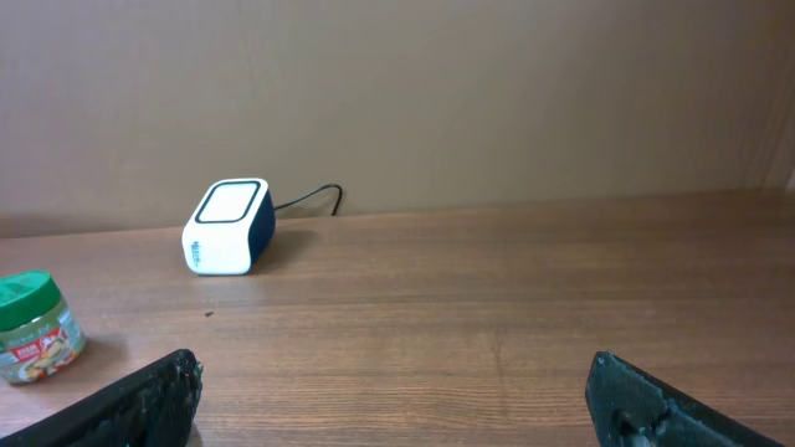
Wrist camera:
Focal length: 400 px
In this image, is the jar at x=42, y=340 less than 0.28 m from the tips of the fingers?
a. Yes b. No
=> b.
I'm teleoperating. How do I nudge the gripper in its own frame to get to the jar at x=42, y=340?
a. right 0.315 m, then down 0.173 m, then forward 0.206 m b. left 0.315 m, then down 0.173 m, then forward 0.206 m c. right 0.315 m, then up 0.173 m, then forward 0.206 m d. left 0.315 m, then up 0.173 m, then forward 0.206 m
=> b.
